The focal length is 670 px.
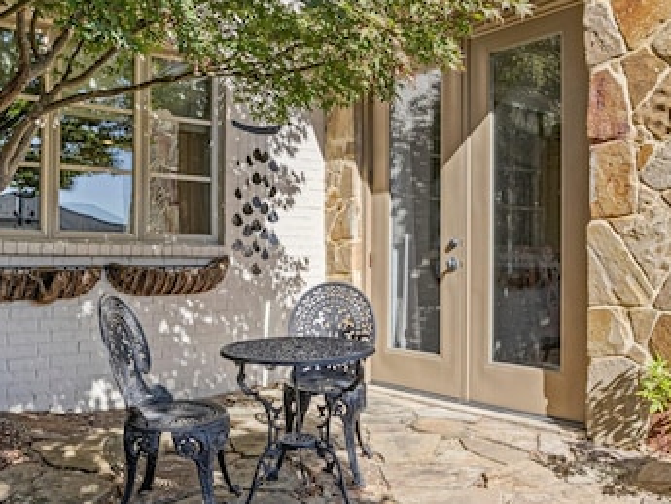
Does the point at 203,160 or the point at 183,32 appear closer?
the point at 183,32

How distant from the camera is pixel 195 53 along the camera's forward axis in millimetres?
2979

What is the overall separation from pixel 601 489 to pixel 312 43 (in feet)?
8.13

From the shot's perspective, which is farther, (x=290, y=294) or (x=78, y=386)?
(x=290, y=294)

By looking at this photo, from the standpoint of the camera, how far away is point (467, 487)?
3055 mm

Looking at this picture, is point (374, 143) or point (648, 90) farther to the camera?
point (374, 143)

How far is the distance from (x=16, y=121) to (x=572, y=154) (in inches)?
130

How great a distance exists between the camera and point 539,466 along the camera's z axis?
3.34 m

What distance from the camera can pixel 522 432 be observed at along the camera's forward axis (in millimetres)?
3904

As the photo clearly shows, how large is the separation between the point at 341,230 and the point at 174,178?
1.39 meters

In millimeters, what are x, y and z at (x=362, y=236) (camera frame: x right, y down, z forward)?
(220, -123, 5384)

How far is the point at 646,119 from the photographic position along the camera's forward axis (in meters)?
3.57

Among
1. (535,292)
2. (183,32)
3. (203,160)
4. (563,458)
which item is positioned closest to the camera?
(183,32)

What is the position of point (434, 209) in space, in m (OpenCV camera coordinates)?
(0.72, -0.31, 4.87)

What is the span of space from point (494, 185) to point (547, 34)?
99cm

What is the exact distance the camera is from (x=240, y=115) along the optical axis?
17.2 ft

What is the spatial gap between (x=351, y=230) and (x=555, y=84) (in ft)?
6.38

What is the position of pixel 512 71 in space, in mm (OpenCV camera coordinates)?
(1166, -1188, 4410)

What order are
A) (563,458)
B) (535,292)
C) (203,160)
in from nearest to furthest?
1. (563,458)
2. (535,292)
3. (203,160)

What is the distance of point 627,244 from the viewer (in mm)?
3624

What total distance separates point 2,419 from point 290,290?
91.4 inches

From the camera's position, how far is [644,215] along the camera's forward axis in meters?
3.56

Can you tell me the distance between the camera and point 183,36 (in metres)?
2.87
